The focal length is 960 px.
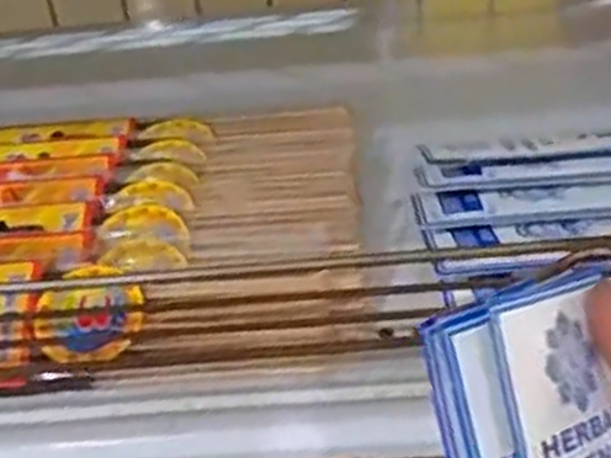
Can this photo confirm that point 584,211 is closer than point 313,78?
Yes

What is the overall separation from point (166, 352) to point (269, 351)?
36 millimetres

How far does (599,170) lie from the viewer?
39.0 cm

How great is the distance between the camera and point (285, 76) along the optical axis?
0.538 m

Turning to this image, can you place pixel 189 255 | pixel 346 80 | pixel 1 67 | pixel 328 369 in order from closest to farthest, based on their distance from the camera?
pixel 328 369 → pixel 189 255 → pixel 346 80 → pixel 1 67

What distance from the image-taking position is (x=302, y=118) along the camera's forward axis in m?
0.451

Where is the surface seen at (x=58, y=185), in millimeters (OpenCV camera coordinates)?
(-106, -19, 409)

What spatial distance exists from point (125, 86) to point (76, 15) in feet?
0.442

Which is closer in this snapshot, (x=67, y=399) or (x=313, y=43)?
(x=67, y=399)

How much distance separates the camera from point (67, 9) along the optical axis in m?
0.653

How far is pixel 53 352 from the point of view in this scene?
341 millimetres

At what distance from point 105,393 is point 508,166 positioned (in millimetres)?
183

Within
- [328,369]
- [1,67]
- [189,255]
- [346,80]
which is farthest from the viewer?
[1,67]

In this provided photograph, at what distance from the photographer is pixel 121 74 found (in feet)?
1.875

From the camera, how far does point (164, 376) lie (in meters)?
0.337

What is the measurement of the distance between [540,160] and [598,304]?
0.520 ft

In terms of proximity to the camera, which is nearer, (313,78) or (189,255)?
(189,255)

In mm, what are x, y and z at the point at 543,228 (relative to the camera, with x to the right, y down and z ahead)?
(91, 0, 369)

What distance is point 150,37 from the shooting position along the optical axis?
0.599 meters

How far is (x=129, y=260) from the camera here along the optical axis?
36.4 centimetres

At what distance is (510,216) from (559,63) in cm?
18.6

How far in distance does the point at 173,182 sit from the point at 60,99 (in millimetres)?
175

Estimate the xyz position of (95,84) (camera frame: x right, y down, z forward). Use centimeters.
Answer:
(-12.5, -8.6, 56.3)
